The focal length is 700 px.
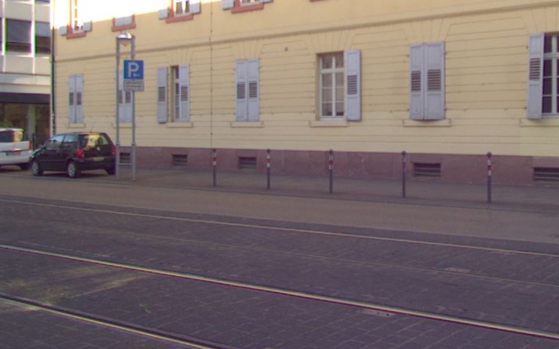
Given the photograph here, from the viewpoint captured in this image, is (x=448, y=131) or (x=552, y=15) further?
(x=448, y=131)

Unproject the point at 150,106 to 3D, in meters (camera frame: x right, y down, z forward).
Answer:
(-4.80, -2.53, 27.01)

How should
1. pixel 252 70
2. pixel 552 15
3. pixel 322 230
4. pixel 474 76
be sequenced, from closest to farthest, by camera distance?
pixel 322 230 → pixel 552 15 → pixel 474 76 → pixel 252 70

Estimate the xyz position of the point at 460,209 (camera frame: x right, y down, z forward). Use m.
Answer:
(3.46, 0.65, 13.22)

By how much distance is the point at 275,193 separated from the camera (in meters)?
16.9

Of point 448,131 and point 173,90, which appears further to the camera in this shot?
point 173,90

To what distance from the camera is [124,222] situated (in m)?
11.2

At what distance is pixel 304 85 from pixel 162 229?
40.1 feet

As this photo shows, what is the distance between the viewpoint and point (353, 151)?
20366 millimetres

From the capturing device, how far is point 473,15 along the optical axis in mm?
17424

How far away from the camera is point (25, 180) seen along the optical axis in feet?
76.3

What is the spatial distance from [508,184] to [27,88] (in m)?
35.0

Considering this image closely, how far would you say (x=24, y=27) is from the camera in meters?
44.1

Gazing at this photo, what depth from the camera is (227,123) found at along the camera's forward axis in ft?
79.0

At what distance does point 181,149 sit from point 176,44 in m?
3.73

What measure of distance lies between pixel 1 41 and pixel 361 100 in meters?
30.2

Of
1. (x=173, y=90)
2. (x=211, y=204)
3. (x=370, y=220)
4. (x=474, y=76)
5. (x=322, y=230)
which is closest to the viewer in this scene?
(x=322, y=230)

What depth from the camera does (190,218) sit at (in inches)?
453

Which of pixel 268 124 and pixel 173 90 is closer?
pixel 268 124

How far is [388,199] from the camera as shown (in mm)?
15075

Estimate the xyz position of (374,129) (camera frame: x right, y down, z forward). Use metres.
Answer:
(2.72, -1.24, 19.83)

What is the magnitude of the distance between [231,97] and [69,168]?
18.5ft

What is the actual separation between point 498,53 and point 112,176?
13.3 meters
